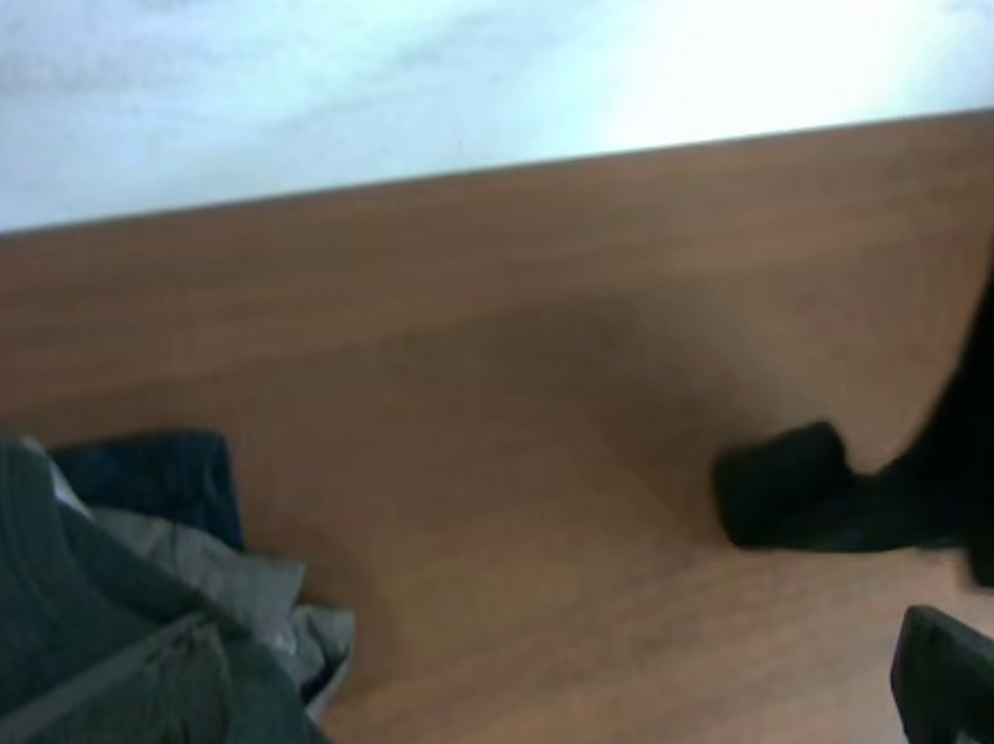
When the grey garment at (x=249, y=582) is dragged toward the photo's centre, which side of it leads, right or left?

Right

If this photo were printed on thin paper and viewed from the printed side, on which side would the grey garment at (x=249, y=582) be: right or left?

Left

